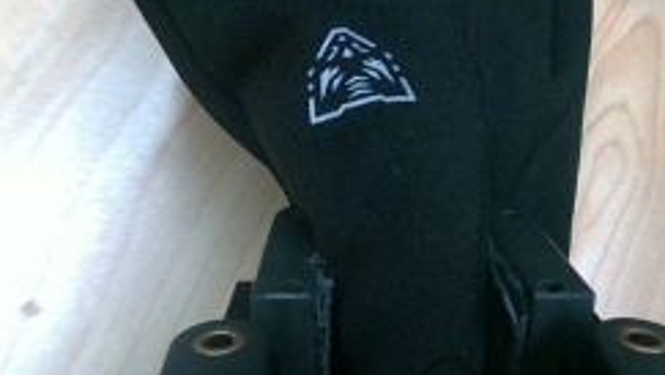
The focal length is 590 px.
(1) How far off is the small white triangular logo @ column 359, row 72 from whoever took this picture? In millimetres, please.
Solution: 95
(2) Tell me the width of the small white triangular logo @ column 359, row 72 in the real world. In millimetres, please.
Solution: 15
